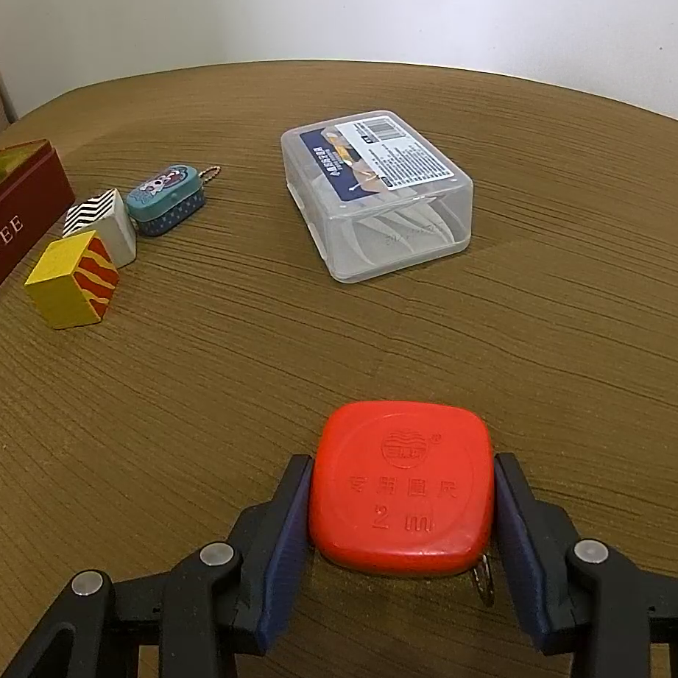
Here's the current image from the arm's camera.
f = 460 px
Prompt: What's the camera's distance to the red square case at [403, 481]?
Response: 10.9cm

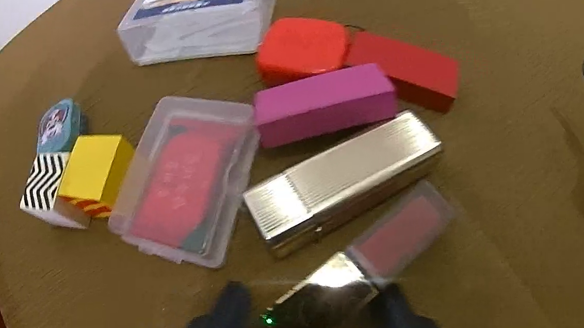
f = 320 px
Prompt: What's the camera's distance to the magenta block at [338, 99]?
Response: 13.0cm

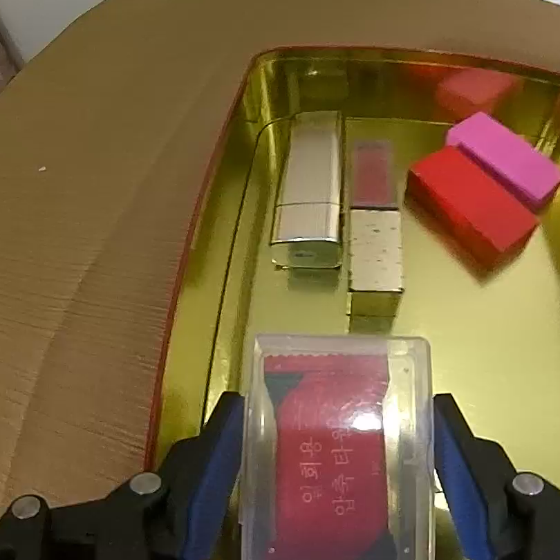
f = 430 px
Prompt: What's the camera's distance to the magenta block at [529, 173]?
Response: 19.6cm

